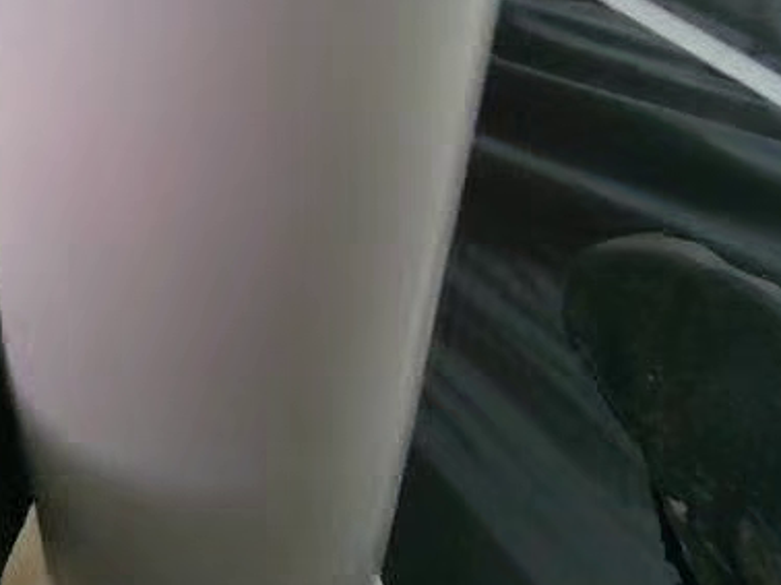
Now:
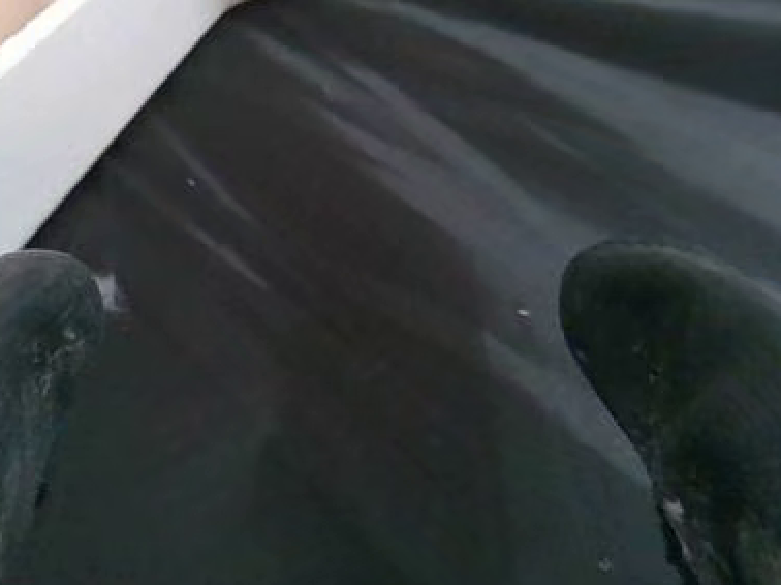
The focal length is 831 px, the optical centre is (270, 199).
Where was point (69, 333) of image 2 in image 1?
on the gripper
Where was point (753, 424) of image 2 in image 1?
on the gripper
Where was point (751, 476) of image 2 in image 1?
on the gripper
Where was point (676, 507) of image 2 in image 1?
on the gripper
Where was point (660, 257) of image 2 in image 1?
on the gripper
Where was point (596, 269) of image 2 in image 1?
on the gripper
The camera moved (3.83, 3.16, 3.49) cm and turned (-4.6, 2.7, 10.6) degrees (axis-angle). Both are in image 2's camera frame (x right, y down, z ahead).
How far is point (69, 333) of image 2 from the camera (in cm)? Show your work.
Same point in image 1: it moves with the camera, so can't triangulate
Estimated depth ≈ 8.7 cm
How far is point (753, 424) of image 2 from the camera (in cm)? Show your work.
Same point in image 1: it moves with the camera, so can't triangulate
Estimated depth ≈ 6.8 cm
